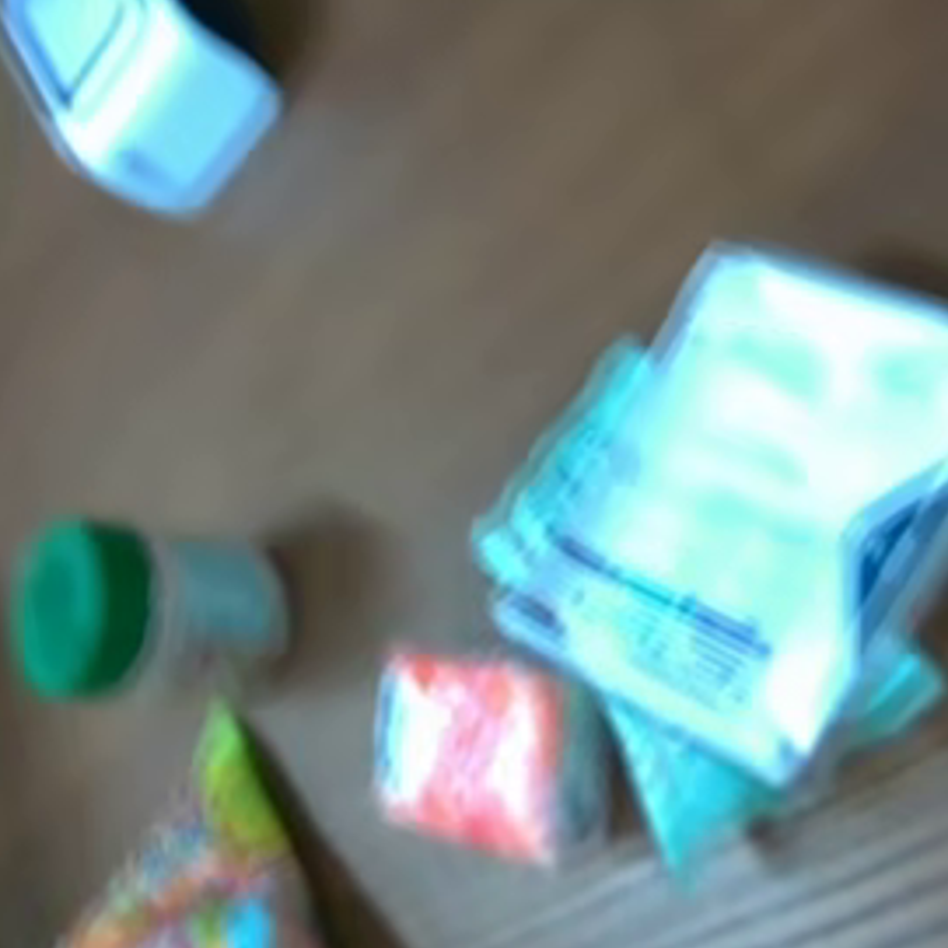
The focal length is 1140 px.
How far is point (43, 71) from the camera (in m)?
0.517
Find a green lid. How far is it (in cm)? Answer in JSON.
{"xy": [89, 564], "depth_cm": 38.7}
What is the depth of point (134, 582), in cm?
38.9
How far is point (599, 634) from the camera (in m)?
0.257
